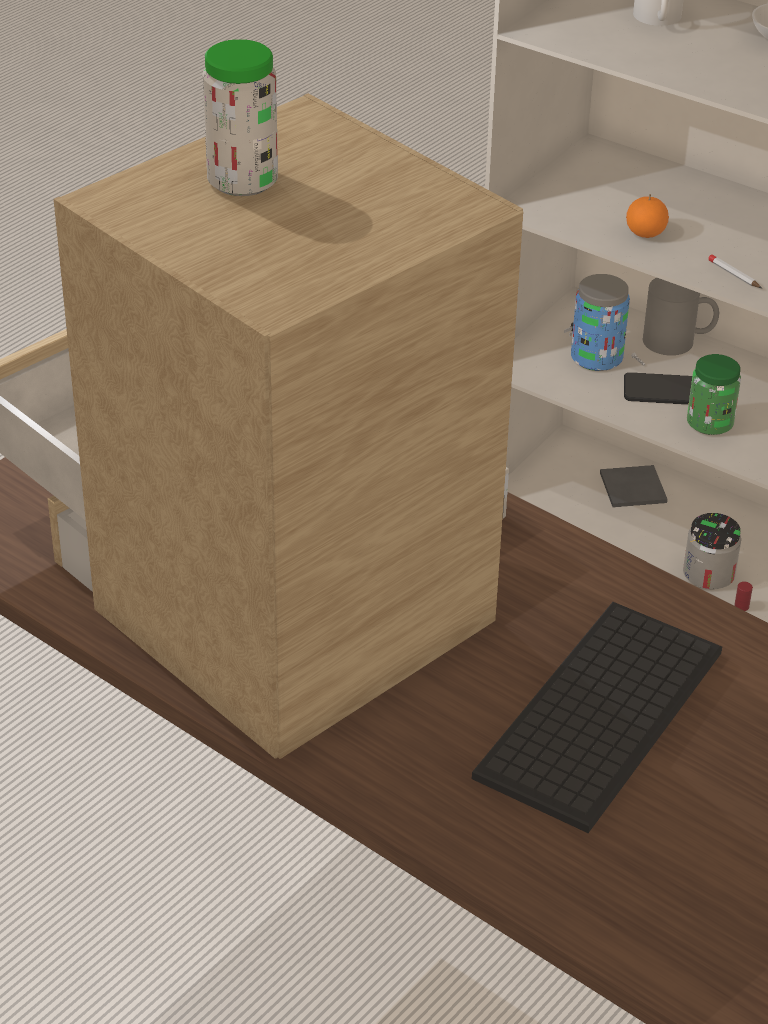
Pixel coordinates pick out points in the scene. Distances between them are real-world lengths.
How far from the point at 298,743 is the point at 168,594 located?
0.199 m

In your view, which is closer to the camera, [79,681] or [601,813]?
[601,813]

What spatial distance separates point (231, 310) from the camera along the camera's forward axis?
5.661 ft

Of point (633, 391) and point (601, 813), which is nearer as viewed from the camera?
point (601, 813)

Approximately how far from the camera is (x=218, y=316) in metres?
1.737

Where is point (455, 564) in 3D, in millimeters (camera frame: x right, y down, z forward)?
(73, 54, 2071)

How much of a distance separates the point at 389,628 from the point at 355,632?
52 millimetres

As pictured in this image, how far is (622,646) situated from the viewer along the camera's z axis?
6.981 feet

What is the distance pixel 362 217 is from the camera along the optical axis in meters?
1.848

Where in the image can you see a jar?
[240, 117]

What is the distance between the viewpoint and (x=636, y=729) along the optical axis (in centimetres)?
203.4

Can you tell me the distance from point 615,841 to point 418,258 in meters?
0.592

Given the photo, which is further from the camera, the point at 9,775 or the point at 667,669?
the point at 9,775

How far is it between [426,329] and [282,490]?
199mm

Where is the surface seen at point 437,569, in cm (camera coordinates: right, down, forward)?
(5.4, 5.8, 205.1)

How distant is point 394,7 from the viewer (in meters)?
5.138

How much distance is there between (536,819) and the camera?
196.1 cm

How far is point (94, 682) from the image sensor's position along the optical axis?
322.6 cm
